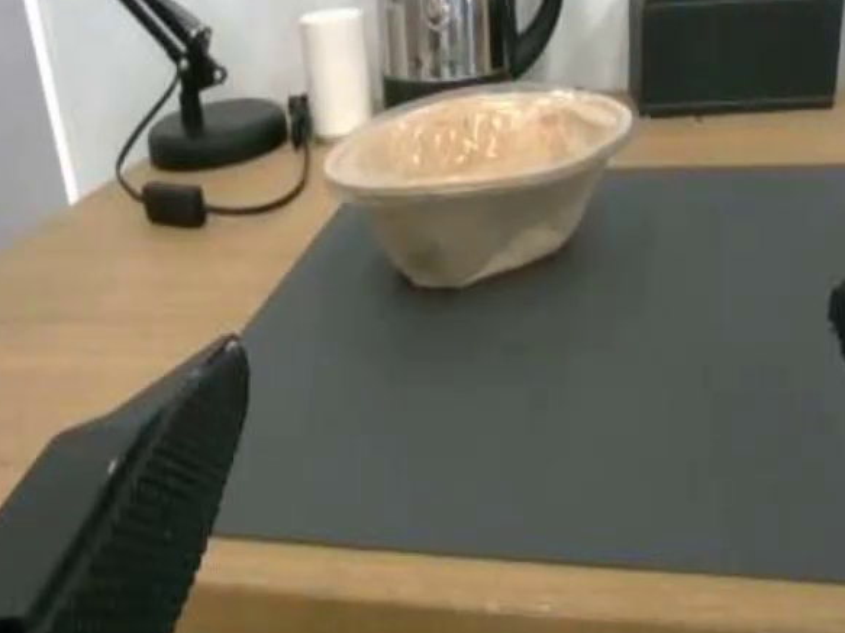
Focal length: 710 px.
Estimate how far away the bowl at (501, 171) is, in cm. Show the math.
Physical size ≈ 16.1 cm
Endpoints: (371, 218), (630, 126)
Size in the image = √((630 − 371)² + (218 − 126)²) = 275 px
Distance from the camera = focal length × physical size / size in the image = 710 × 16.1 / 275 = 41.6 cm
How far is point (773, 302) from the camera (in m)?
0.39
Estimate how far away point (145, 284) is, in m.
0.47
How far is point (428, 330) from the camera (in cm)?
38.5
